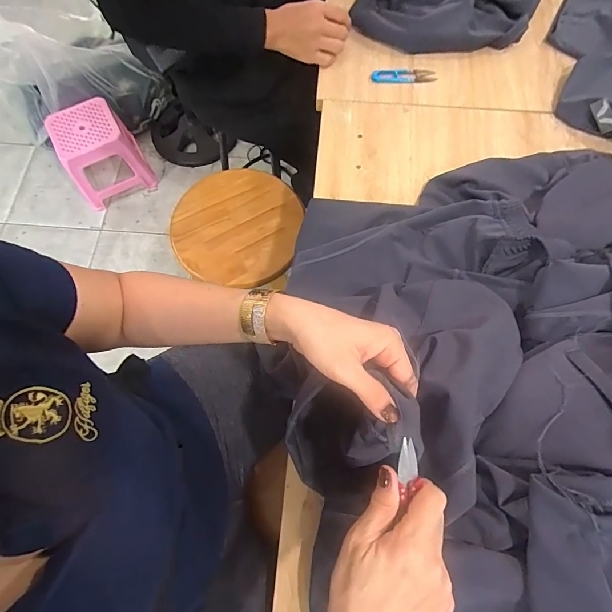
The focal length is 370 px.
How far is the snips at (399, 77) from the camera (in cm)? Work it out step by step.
Edge pixels: (370, 76), (436, 76)
Actual size ≈ 12.6 cm
Size in the image = 436 − 370 = 66 px
Depth = focal length × actual size ÷ size in the image = 370 × 12.6 ÷ 66 = 70.6 cm
